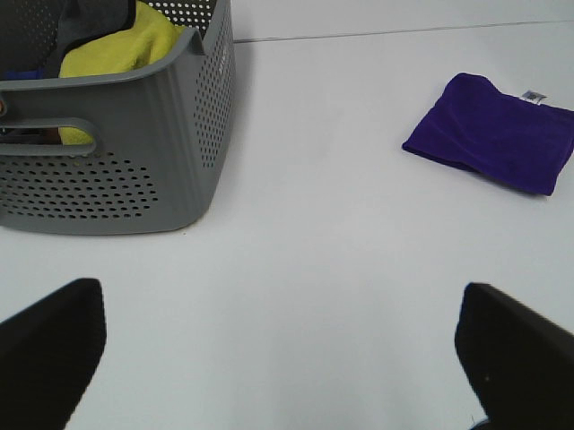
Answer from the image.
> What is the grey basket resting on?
The grey basket is resting on a white tabletop.
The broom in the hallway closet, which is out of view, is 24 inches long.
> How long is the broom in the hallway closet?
24 inches
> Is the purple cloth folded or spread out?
The purple cloth is folded.
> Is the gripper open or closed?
The gripper is open, with its two dark fingers far apart.
> Need the closer of the surface at x=91, y=361 and the yellow cloth at x=126, y=46 to the camera.
The surface at x=91, y=361.
